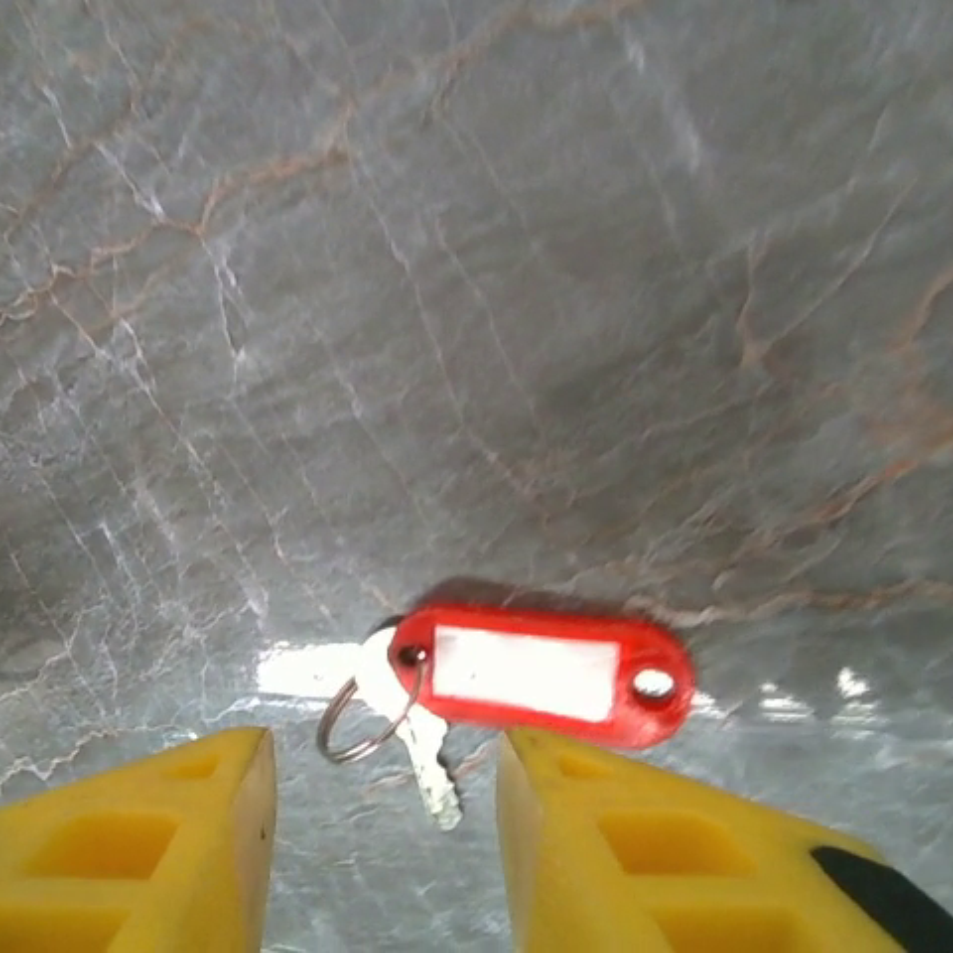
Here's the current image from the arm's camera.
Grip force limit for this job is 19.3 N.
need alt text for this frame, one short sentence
A key with a red plastic tag lies on a grey veined stone surface in front of two yellow gripper fingers.
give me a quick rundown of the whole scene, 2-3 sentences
A key on a metal ring with a red plastic tag rests on a grey, marble-like surface with white and rusty-brown veins. The tag has a blank-looking white label, and bright light reflects off the surface on either side of it. Two yellow gripper fingers reach in from the bottom of the view, and the rest of the surface is clear.
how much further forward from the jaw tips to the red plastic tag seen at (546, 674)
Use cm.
2.8 cm
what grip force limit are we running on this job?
The grip force limit is 19.3 N.
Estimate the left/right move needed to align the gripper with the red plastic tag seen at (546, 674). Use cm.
2.5 cm to the right
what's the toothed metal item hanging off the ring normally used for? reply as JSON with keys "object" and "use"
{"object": "key", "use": "opening and closing a lock"}
